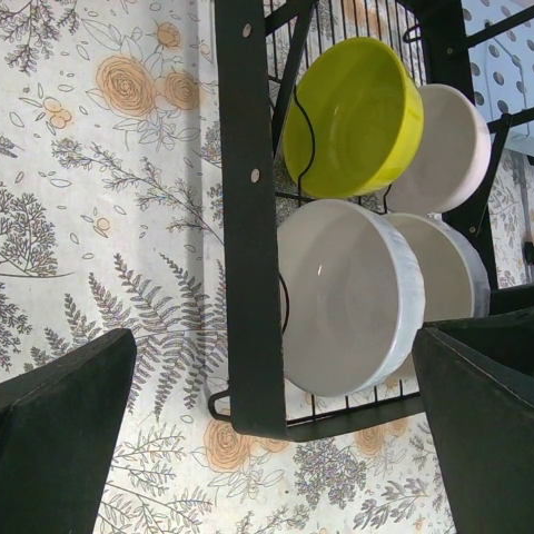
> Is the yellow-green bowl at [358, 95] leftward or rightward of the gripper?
Right
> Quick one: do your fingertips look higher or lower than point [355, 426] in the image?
Higher
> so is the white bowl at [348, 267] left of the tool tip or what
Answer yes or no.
No
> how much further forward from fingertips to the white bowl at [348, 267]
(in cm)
Roughly 11.2cm
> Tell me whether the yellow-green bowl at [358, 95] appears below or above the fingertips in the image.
Above
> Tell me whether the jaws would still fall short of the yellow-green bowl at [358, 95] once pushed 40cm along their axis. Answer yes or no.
No
